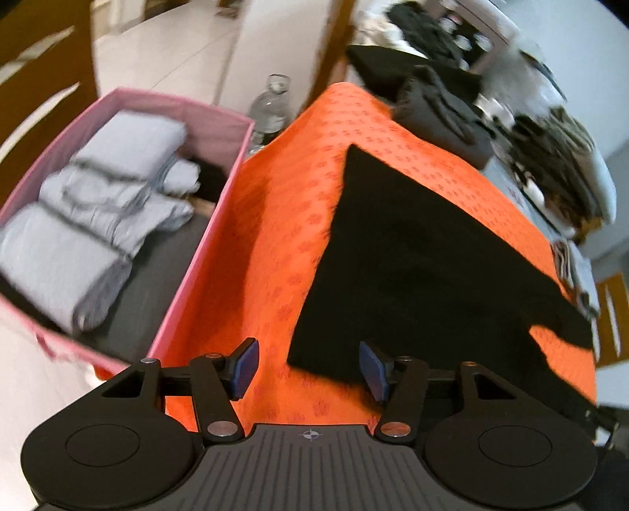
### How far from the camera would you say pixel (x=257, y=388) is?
About 18.9 centimetres.

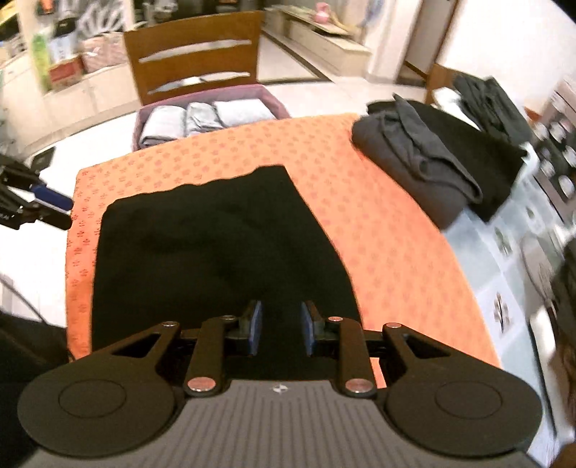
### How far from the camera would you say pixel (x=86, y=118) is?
About 156.1 centimetres.

